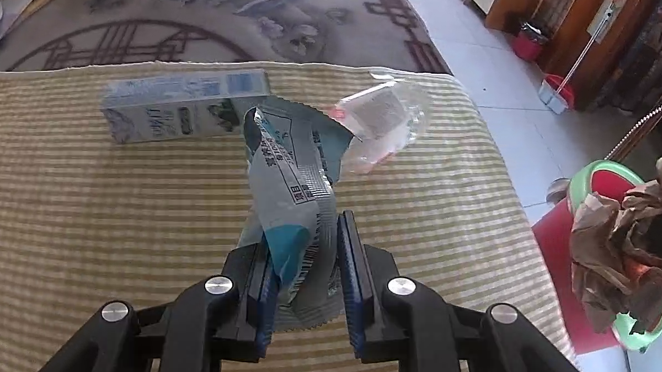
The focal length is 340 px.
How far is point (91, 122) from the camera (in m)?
0.29
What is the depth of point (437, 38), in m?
1.95
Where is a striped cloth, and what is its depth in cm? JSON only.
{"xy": [62, 209], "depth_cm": 22.8}
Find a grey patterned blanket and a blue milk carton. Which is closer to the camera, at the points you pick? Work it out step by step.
Grey patterned blanket: pixel (228, 11), depth ≈ 44.5 cm
Blue milk carton: pixel (186, 104), depth ≈ 26.7 cm
Comparison: 26.7 < 44.5
Closer to the camera: blue milk carton
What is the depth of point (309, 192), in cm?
10.5
